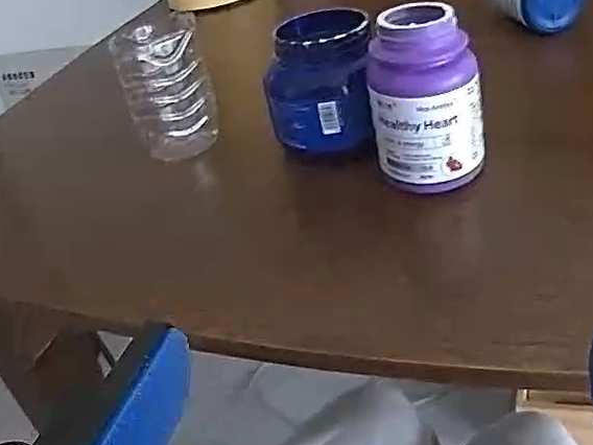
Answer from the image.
1. Sweeping the blue jar at pixel (x=315, y=76) away from the purple jar at pixel (x=426, y=76) means moving it which way in the image, left or right?
left
2. If I tell someone standing where the camera is to look left of the blue jar at pixel (x=315, y=76) to find the purple jar at pixel (x=426, y=76), is that correct advice?
no
